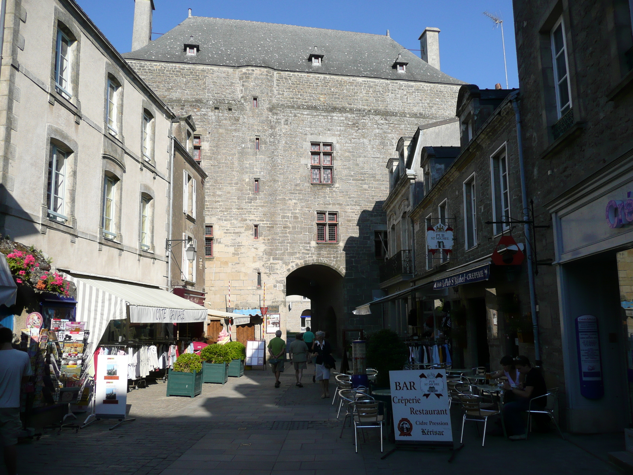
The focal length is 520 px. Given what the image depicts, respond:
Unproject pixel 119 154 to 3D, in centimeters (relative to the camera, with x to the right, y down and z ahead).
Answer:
(-468, -196, 1229)

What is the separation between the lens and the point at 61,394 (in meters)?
7.38

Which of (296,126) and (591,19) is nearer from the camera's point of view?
(591,19)

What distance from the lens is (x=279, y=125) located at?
24.4m

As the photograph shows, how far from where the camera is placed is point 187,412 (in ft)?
29.1

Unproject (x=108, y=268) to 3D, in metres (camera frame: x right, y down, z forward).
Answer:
(-4.68, 0.70, 11.64)

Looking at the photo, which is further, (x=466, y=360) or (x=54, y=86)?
(x=466, y=360)

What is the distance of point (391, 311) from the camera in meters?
21.9

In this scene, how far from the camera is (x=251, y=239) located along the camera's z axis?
23.6 metres

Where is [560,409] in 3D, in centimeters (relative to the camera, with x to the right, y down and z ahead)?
(327, 231, 693)

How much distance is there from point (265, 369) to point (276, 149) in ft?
35.5

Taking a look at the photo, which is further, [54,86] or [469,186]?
[469,186]

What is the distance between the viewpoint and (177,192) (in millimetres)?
16891

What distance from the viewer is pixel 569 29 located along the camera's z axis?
261 inches

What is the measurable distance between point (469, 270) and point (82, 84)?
8553 mm

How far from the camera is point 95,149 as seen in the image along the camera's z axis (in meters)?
11.1

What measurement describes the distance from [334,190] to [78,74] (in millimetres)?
15307

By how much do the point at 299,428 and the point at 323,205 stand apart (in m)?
17.4

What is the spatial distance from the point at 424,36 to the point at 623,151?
2702cm

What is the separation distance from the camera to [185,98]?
24.0 m

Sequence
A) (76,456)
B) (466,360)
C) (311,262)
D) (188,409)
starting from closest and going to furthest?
(76,456), (188,409), (466,360), (311,262)

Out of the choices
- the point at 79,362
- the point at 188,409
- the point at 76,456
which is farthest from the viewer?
the point at 188,409

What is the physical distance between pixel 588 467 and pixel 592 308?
7.67 ft
